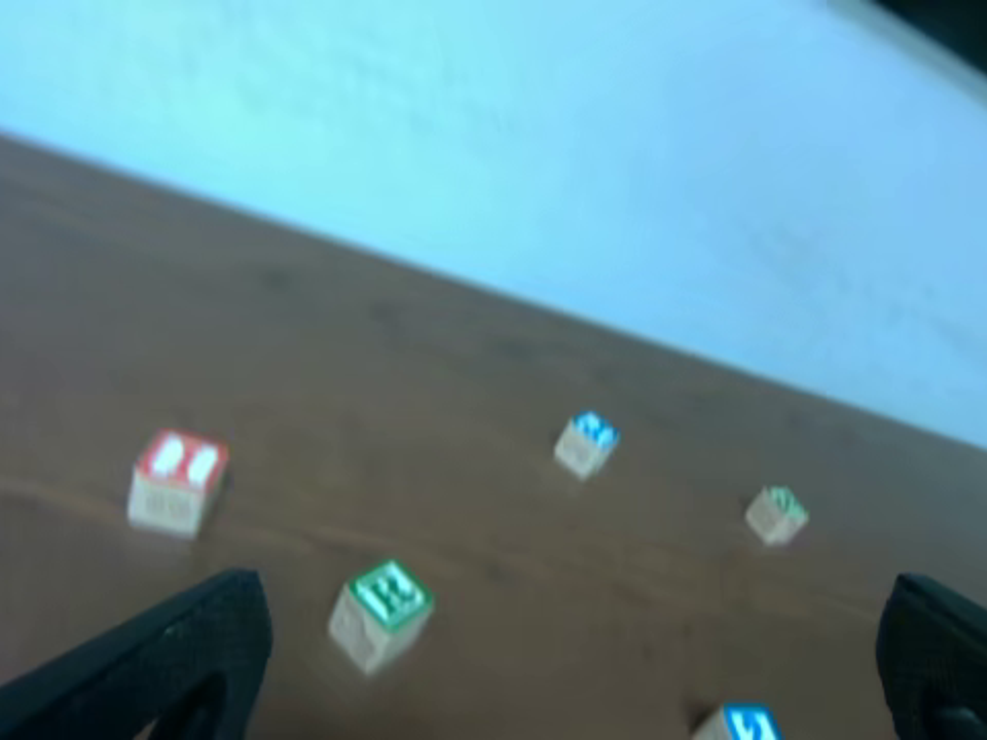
Measured sideways from the fingers, the position of the cube at column 387, row 605 is 3.0 inches to the left.
The forward offset of the cube at column 387, row 605 from the gripper's fingertips along the approach axis is 5.6 inches.
